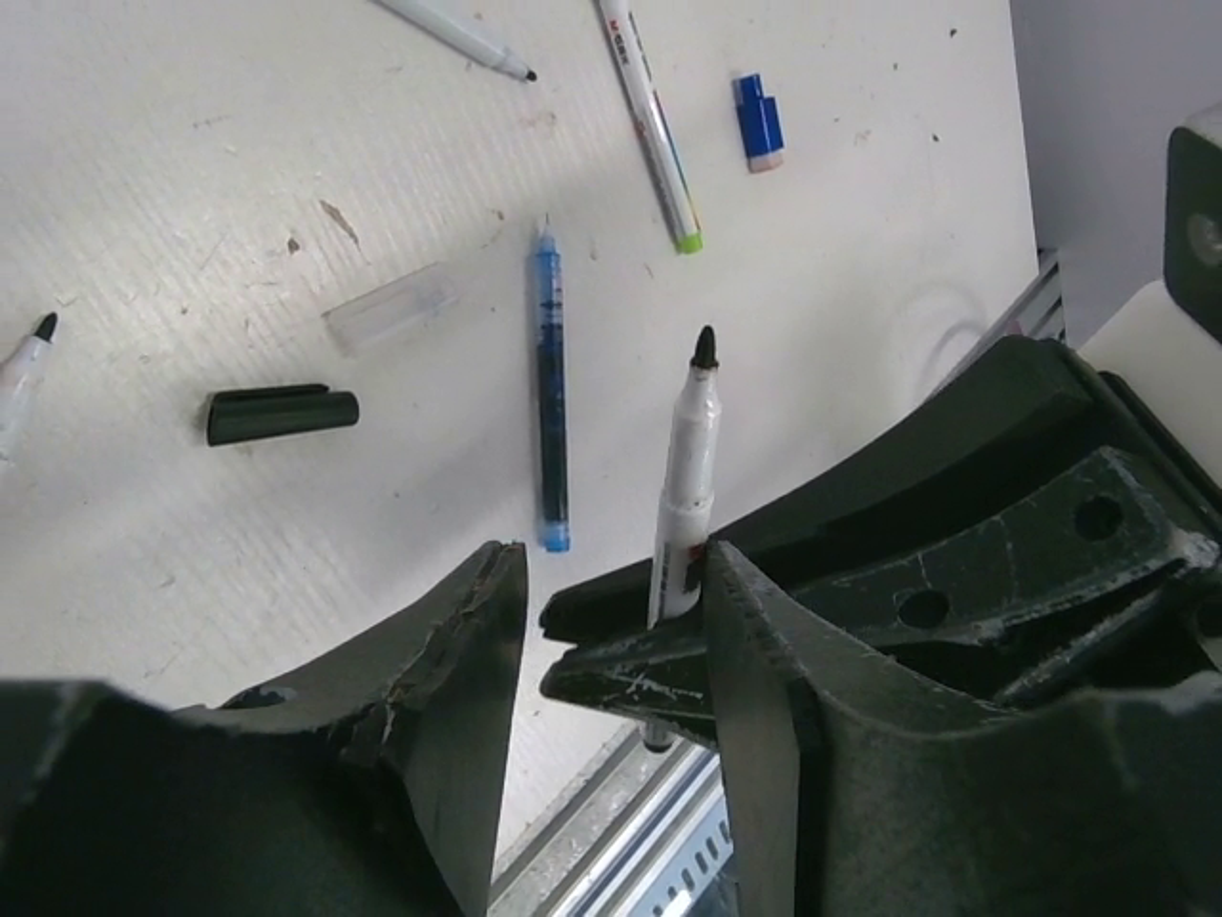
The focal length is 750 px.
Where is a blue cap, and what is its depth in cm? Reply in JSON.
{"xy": [757, 109], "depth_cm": 32.3}
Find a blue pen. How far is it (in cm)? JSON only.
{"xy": [548, 348], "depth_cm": 27.1}
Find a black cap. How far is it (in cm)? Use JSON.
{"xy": [249, 415], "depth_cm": 20.4}
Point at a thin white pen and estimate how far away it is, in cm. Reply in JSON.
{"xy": [447, 27], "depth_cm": 23.1}
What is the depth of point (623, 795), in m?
0.33
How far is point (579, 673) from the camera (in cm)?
15.9
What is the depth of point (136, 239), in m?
0.19
